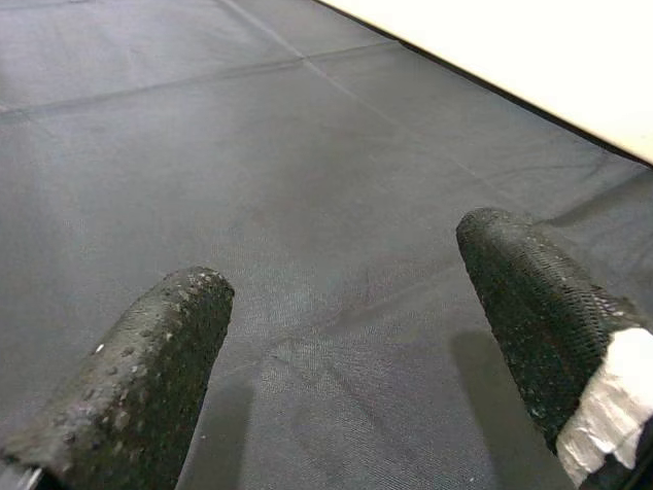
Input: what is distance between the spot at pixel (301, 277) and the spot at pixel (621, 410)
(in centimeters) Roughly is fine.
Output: Roughly 12 cm
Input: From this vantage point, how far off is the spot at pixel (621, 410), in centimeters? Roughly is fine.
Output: Roughly 6 cm
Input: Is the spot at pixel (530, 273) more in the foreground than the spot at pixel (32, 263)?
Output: Yes
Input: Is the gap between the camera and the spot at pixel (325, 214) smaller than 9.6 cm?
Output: No
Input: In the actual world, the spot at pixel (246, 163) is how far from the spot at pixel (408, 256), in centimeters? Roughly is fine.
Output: Roughly 10 cm
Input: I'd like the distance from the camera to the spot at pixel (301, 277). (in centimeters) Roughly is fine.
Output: Roughly 17 cm
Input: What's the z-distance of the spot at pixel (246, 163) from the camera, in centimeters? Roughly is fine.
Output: Roughly 22 cm
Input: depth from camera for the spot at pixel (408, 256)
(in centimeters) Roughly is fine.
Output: Roughly 18 cm
